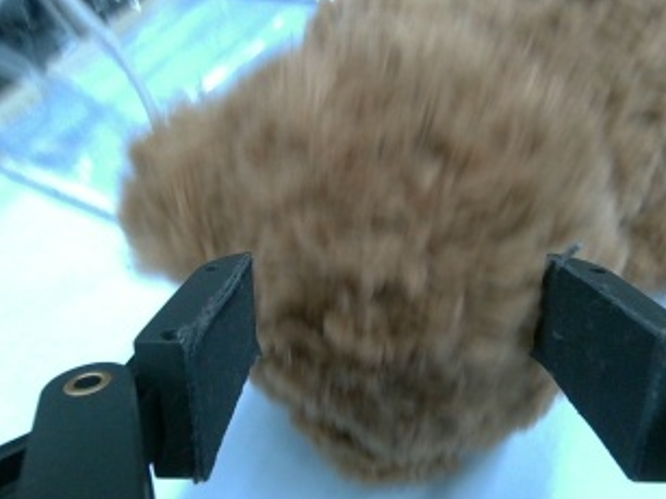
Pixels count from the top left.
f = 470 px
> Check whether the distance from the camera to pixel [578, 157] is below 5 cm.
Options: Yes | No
No
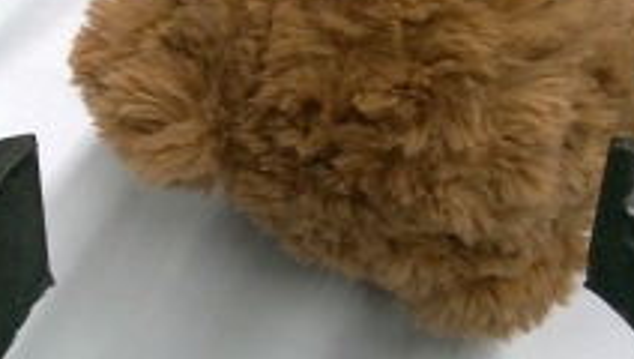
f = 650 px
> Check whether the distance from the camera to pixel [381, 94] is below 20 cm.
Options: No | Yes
Yes
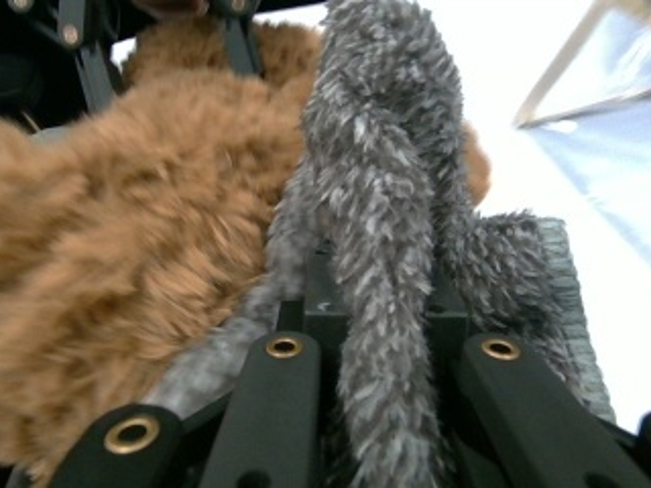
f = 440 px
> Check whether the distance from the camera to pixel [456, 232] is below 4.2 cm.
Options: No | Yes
No
